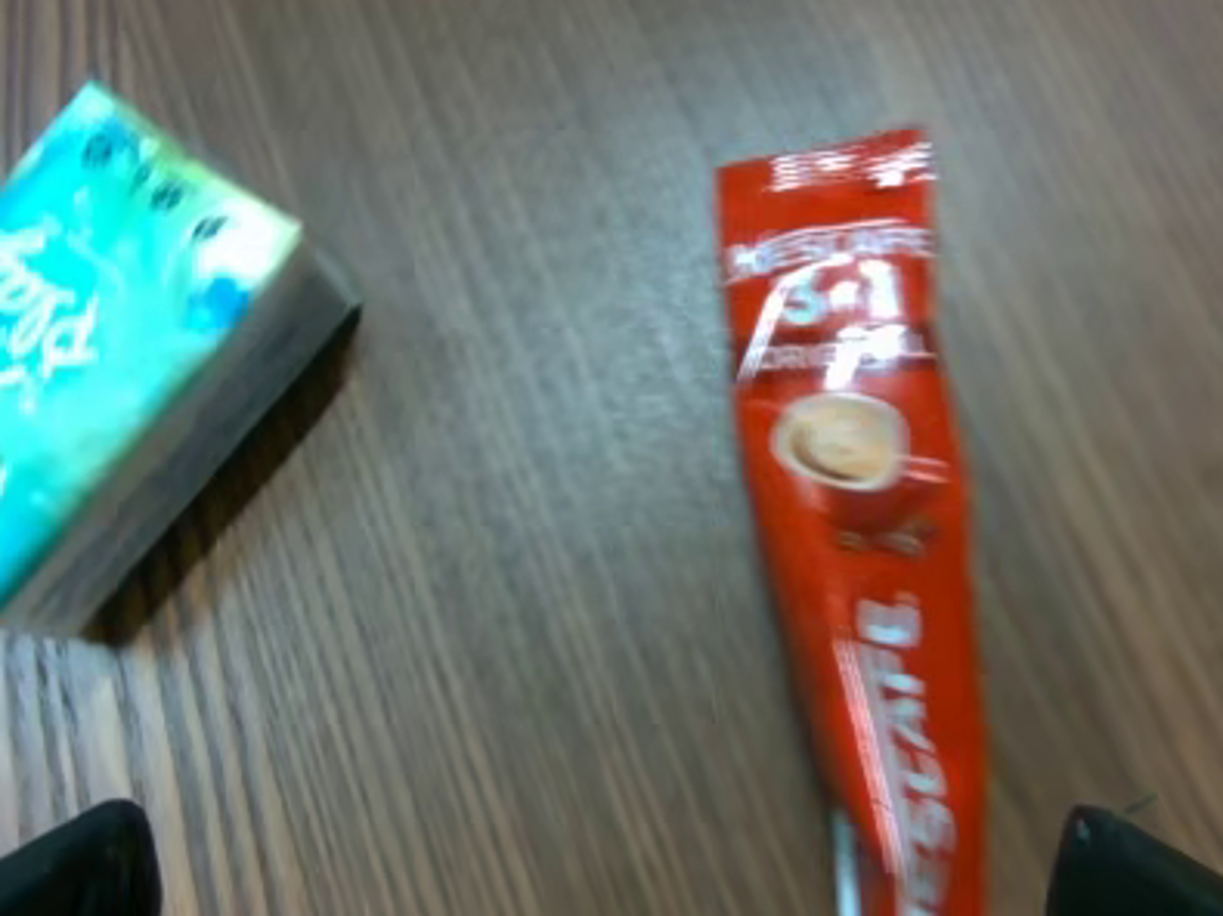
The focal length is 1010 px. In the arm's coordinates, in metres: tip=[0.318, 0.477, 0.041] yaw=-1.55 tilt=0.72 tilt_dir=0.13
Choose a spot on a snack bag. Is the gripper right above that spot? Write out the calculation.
Snack bag: pixel (831, 239)
Going straight down, the gripper lands at: (637, 830)
Offset right in the image ≈ 0.031 m
Offset up in the image ≈ 0.087 m
Image right, in the arm's axes = (cos(yaw), sin(yaw)) = (cos(-1.55), sin(-1.55)) = (0.021, -1.000)
Image up, in the arm's axes = (-sin(yaw), cos(yaw)) = (1.000, 0.021)
Move = offset right × image right + offset up × image up = 0.031 × (0.021, -1.000) + 0.087 × (1.000, 0.021) = (0.088, -0.029) m
Goal = tip + move = (0.318, 0.477) + (0.088, -0.029) = (0.406, 0.448) m
Distance to move = √(0.088² + (-0.029)²) = 0.093 m
Lined up (within 0.02 m)? 0.093 ≥ 0.02, so no
